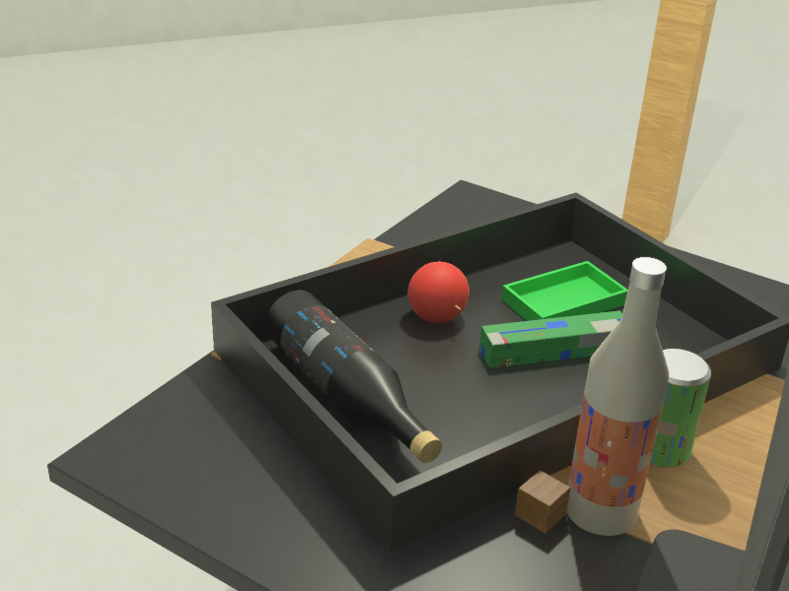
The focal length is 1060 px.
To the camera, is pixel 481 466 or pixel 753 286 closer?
pixel 481 466

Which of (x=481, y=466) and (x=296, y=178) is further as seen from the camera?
(x=296, y=178)

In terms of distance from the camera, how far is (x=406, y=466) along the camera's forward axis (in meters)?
1.168

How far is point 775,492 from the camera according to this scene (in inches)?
25.23

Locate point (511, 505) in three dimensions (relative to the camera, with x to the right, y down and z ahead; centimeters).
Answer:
(12.4, 22.3, 112.7)

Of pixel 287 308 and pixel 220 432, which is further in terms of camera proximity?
pixel 287 308

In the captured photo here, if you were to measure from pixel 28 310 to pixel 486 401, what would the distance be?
160.1 centimetres

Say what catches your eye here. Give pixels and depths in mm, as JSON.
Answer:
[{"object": "bottle", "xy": [620, 412], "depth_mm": 1007}, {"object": "tray", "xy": [565, 293], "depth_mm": 1481}]

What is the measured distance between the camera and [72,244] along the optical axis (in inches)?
110.27

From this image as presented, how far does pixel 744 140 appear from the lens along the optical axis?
3.562 m

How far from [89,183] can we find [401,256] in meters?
1.918

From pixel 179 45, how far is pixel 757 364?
325.3 cm

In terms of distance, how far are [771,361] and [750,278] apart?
0.794ft

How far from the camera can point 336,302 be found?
1402 mm

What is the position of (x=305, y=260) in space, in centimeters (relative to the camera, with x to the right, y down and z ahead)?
(-23.4, -9.2, 278.1)

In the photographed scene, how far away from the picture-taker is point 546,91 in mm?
3868

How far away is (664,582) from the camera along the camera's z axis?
40.46 inches

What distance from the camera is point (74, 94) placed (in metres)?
3.666
